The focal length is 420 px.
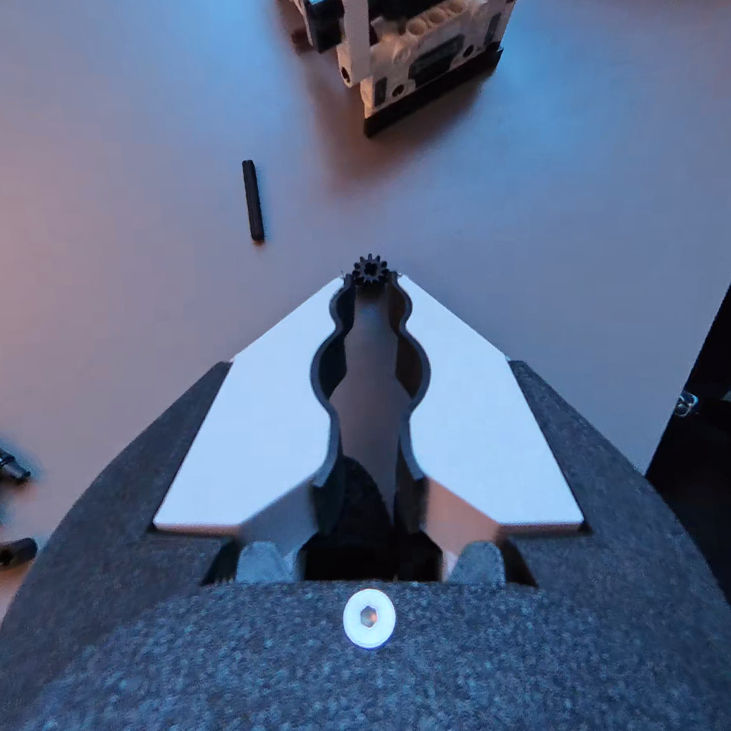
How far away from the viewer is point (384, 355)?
15.0cm

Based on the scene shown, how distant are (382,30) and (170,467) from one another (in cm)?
14.2

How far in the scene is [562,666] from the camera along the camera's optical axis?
0.049 meters

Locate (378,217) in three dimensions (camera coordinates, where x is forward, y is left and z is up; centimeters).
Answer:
(15.5, -0.5, 5.7)

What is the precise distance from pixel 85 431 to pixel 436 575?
4.96 inches

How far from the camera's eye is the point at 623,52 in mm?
160

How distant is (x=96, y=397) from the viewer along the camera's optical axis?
0.489 ft

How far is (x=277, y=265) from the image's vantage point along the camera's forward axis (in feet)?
0.502

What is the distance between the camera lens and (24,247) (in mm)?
153

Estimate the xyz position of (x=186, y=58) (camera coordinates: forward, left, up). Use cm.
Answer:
(15.9, 7.2, 12.4)

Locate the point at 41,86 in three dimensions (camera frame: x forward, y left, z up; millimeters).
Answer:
(158, 126, 110)

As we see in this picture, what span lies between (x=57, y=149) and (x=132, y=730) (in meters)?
0.187

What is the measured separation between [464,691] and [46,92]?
0.734 feet

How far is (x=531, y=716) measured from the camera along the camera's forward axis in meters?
0.046

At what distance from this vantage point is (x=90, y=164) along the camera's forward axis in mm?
156

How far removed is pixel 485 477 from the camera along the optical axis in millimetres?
73

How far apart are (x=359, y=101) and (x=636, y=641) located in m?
0.177

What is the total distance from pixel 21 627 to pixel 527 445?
7.7 cm
